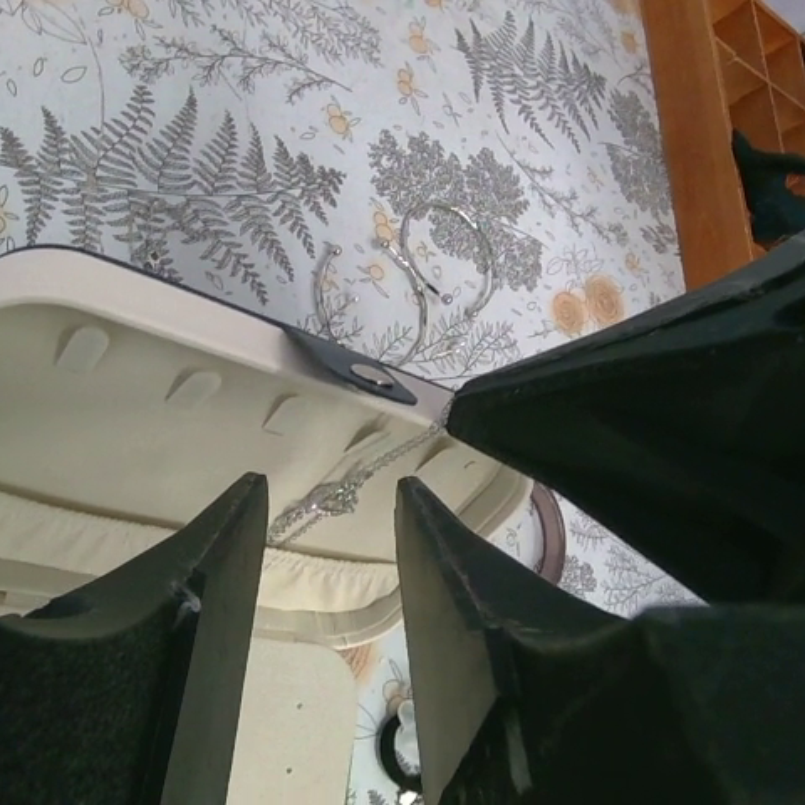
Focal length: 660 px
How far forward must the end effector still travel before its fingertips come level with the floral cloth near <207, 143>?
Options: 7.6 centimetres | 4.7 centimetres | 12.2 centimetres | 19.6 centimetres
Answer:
19.6 centimetres
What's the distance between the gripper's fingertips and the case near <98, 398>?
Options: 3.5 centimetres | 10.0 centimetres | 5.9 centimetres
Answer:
5.9 centimetres
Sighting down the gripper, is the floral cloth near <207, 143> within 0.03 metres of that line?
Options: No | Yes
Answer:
No
